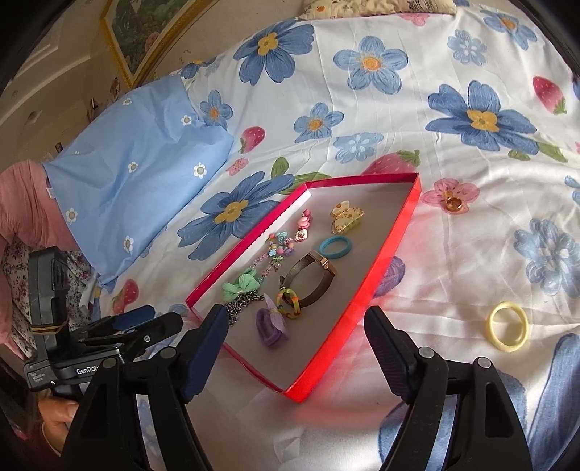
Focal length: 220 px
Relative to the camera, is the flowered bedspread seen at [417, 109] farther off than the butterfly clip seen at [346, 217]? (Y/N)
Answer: Y
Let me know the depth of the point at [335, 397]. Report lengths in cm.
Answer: Around 12.6 centimeters.
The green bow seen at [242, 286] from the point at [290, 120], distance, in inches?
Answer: ~20.8 inches
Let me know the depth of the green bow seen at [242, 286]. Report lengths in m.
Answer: 0.253 meters.
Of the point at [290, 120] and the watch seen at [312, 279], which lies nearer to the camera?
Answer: The watch seen at [312, 279], by the look of it.
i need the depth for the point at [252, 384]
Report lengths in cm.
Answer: It's roughly 15.3 centimeters from the lens.
